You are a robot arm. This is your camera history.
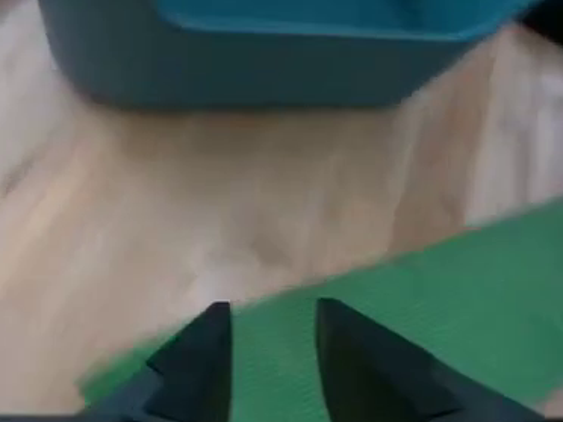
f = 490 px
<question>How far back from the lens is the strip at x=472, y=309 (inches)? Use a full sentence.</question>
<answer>Along the camera's viewing axis, the strip at x=472, y=309 is 11.1 inches out.</answer>
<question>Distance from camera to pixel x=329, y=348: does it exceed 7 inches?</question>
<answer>nope</answer>
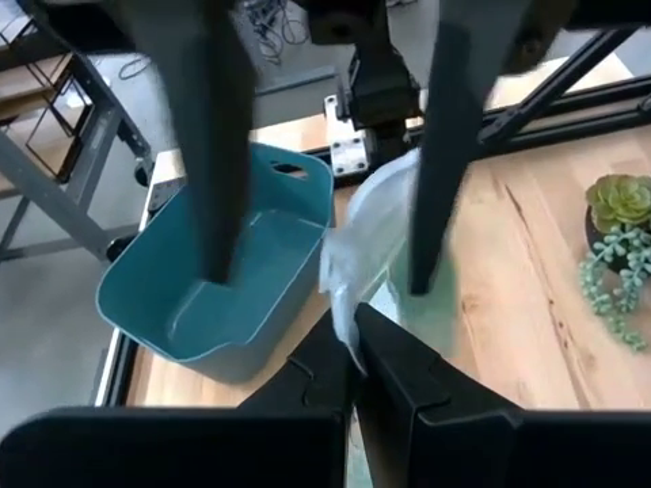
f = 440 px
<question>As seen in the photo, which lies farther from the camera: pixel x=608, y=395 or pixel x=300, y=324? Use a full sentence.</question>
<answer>Ranking pixel x=608, y=395 and pixel x=300, y=324 by depth, the farther comes out as pixel x=300, y=324.</answer>
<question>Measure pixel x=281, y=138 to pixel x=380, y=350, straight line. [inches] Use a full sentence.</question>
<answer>A string stretched from pixel x=281, y=138 to pixel x=380, y=350 would measure 27.8 inches.</answer>
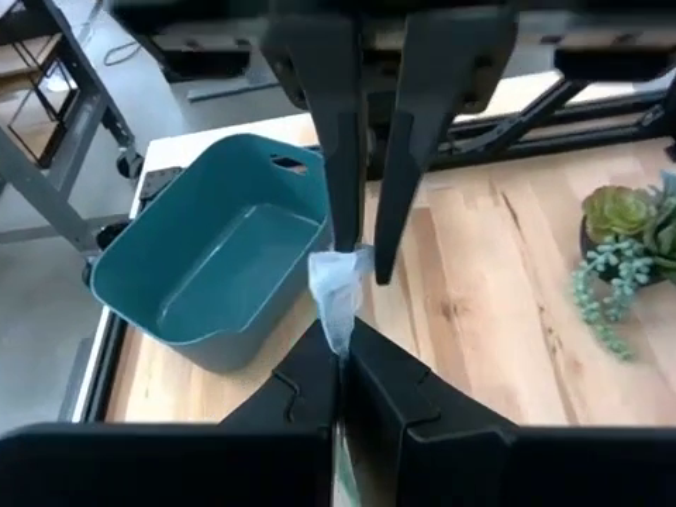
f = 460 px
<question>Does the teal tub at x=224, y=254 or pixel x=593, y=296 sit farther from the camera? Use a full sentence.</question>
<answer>Depth comparison of the teal tub at x=224, y=254 and pixel x=593, y=296: the farther is the teal tub at x=224, y=254.</answer>
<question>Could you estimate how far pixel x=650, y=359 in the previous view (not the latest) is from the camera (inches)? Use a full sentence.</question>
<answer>Pixel x=650, y=359 in the previous view (not the latest) is at a depth of 16.7 inches.</answer>
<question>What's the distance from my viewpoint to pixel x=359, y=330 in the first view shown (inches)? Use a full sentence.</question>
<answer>Looking through the camera, pixel x=359, y=330 in the first view shown is about 3.4 inches away.</answer>
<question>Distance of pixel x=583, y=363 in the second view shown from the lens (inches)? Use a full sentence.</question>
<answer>The picture puts pixel x=583, y=363 in the second view shown at a depth of 17.1 inches.</answer>
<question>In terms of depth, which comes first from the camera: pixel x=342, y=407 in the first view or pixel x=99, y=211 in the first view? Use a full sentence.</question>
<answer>Of pixel x=342, y=407 in the first view and pixel x=99, y=211 in the first view, the camera is closer to pixel x=342, y=407 in the first view.</answer>
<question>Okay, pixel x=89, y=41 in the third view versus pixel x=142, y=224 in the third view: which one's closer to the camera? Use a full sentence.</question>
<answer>For pixel x=89, y=41 in the third view versus pixel x=142, y=224 in the third view, closer to the camera is pixel x=142, y=224 in the third view.</answer>
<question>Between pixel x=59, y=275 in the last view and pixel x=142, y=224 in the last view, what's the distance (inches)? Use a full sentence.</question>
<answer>Measured point to point, pixel x=59, y=275 in the last view and pixel x=142, y=224 in the last view are 61.5 inches apart.</answer>
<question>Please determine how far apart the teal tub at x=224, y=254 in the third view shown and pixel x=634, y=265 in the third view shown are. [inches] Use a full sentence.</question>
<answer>The 3D distance between the teal tub at x=224, y=254 in the third view shown and pixel x=634, y=265 in the third view shown comes to 18.6 inches.</answer>
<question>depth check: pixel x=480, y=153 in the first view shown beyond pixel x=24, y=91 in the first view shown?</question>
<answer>yep</answer>
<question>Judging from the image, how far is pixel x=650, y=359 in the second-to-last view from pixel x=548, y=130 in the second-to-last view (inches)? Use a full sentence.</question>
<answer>The Euclidean distance from pixel x=650, y=359 in the second-to-last view to pixel x=548, y=130 in the second-to-last view measures 12.7 inches.</answer>
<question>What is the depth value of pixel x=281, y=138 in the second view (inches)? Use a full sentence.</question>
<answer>The depth of pixel x=281, y=138 in the second view is 29.6 inches.</answer>
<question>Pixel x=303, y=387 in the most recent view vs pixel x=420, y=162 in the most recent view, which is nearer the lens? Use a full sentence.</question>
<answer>Comparing pixel x=303, y=387 in the most recent view with pixel x=420, y=162 in the most recent view, the nearer to the camera is pixel x=303, y=387 in the most recent view.</answer>
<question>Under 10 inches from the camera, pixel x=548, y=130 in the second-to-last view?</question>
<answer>nope</answer>
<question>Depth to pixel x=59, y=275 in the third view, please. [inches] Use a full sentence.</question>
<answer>Pixel x=59, y=275 in the third view is at a depth of 70.3 inches.</answer>
